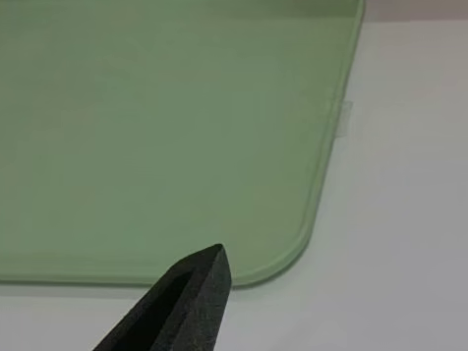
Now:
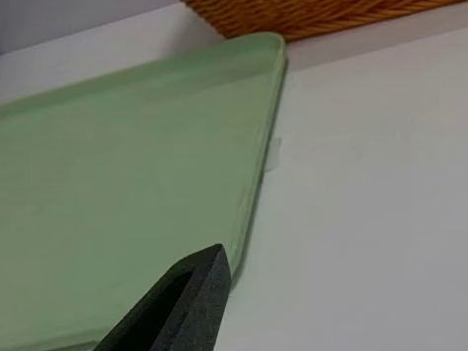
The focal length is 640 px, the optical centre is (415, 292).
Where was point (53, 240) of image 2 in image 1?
[126, 159]
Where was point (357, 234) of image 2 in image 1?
[418, 229]
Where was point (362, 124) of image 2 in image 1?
[433, 106]
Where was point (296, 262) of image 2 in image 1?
[360, 243]
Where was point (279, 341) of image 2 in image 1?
[341, 321]
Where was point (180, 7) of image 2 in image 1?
out of view
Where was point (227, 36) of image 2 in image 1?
out of view
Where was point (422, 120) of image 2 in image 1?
out of view
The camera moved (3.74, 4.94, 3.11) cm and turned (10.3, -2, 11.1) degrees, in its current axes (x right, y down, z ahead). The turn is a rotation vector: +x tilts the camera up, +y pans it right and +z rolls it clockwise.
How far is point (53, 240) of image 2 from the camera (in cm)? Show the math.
Same point in image 1: (126, 159)
Lens distortion: small
Without the rotation = (126, 159) rotated by (-10.3, 2, -11.1) degrees = (147, 330)
Disparity in x = 147 - 53 = 94 px
Pixels from centre = 147 - 415 = -268 px
Depth = (focal length * move right - pixels from centre * move ahead) / disparity = (640 * 3.74 - (-268) * 3.11) / 94 = (2393.6 - (-833.48)) / 94 = 3227.08 / 94 = 34.3 cm
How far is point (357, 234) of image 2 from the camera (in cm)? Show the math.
Same point in image 1: (418, 229)
Lens distortion: small
Without the rotation = (418, 229) rotated by (-10.3, 2, -11.1) degrees = (439, 342)
Disparity in y = 342 - 234 = 108 px
Pixels from centre = 342 - 292 = 50 px
Depth = (focal length * move down - pixels from centre * move ahead) / disparity = (640 * 4.94 - 50 * 3.11) / 108 = (3161.6 - 155.5) / 108 = 3006.1 / 108 = 27.8 cm
